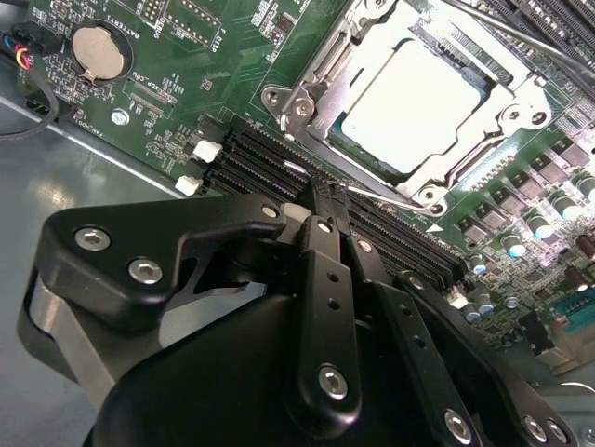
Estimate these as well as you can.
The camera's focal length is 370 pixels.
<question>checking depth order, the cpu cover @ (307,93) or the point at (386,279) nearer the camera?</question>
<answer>The point at (386,279) is in front.</answer>
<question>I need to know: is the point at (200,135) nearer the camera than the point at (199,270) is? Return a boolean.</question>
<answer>False</answer>
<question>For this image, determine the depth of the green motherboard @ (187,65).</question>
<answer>The depth is 5.8 inches.</answer>
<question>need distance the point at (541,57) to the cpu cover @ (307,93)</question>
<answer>Estimated: 3.5 inches.</answer>
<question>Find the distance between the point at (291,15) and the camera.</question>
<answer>Approximately 5.3 inches.</answer>
